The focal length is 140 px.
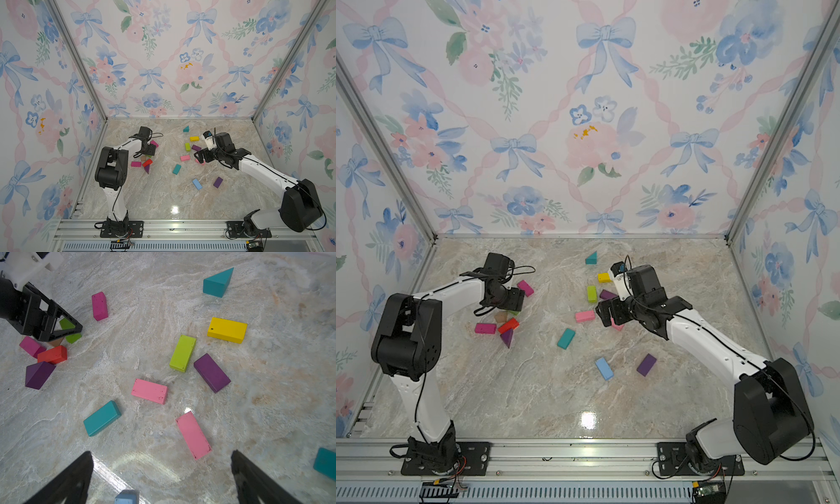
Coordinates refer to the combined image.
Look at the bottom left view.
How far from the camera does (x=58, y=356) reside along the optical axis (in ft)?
0.966

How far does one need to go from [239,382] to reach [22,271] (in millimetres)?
378

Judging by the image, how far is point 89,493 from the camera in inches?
8.88

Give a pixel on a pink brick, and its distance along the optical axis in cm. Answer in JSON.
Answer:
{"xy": [193, 435], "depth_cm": 21.3}

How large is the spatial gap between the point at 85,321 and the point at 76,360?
0.093 metres

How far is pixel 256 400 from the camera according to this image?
22.7cm

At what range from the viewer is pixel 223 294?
0.291m

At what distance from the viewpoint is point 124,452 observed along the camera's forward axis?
0.236m

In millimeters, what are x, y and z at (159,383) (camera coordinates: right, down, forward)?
(-17, 10, 260)

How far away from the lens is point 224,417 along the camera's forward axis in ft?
0.746

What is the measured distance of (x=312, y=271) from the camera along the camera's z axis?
0.901ft

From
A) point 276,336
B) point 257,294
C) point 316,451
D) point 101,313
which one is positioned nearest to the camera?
point 316,451

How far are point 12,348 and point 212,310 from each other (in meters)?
0.486

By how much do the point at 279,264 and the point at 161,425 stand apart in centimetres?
37.4

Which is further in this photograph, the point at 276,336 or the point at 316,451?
the point at 276,336

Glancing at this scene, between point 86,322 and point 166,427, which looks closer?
point 166,427

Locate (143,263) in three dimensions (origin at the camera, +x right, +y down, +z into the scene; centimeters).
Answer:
(-6.3, -26.7, 35.3)

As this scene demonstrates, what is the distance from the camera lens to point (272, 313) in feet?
0.866
